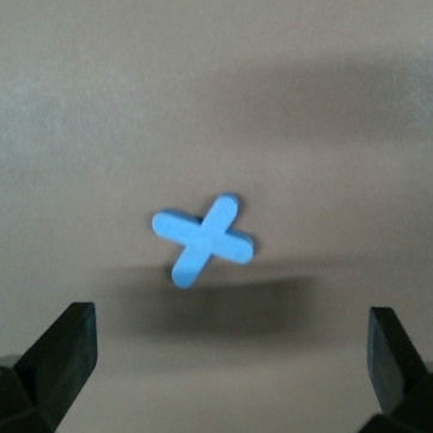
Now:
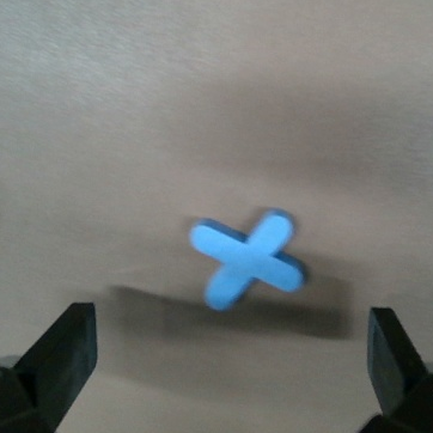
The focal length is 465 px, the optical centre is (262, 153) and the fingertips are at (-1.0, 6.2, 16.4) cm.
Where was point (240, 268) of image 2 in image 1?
[198, 247]
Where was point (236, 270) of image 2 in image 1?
[195, 250]
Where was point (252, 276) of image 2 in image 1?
[210, 254]
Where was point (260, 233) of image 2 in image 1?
[213, 215]
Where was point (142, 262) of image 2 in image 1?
[110, 260]
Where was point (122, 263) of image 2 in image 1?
[91, 267]
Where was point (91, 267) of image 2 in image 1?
[62, 276]
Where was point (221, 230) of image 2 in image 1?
[179, 216]
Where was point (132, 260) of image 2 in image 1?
[99, 261]
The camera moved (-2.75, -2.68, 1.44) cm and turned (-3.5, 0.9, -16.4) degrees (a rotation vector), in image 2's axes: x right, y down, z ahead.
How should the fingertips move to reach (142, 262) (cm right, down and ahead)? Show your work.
Match in image 1: (110, 260)
Lens distortion: small
Corrected for the turn = (110, 260) rotated by (3.5, -0.9, 16.4) degrees = (83, 183)
Parallax in y = 183 - 262 = -79 px
Pixels from centre = 183 - 153 = 30 px
Depth = (focal length × move down - pixels from centre × move ahead) / parallax = (465 × (-2.68) - 30 × 1.44) / (-79) = (-1246.2 - 43.2) / (-79) = -1289.4 / (-79) = 16.3 cm
Right of the camera = (x - centre x) × depth / focal length = (142 - 262) × 16.3 / 465 = -4.2 cm
Down from the camera = (y - centre y) × depth / focal length = (262 - 153) × 16.3 / 465 = 3.8 cm
From the fingertips = (right, down, depth) - fingertips = (-4.2, 3.8, 16.3) - (-1.0, 6.2, 16.4) = (-3.2, -2.4, -0.1) cm
Between the fingers? no
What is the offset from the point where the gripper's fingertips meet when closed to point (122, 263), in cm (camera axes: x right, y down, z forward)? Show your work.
Match in image 1: (91, 267)
Lens distortion: small
Corrected for the turn = (91, 267) rotated by (3.5, -0.9, 16.4) degrees = (63, 185)
Parallax in y = 185 - 263 = -78 px
Pixels from centre = 185 - 153 = 32 px
Depth = (focal length × move down - pixels from centre × move ahead) / parallax = (465 × (-2.68) - 32 × 1.44) / (-78) = (-1246.2 - 46.08) / (-78) = -1292.28 / (-78) = 16.6 cm
Right of the camera = (x - centre x) × depth / focal length = (122 - 262) × 16.6 / 465 = -5.0 cm
Down from the camera = (y - centre y) × depth / focal length = (263 - 153) × 16.6 / 465 = 3.9 cm
From the fingertips = (right, down, depth) - fingertips = (-5.0, 3.9, 16.6) - (-1.0, 6.2, 16.4) = (-4.0, -2.3, 0.2) cm
Between the fingers? no
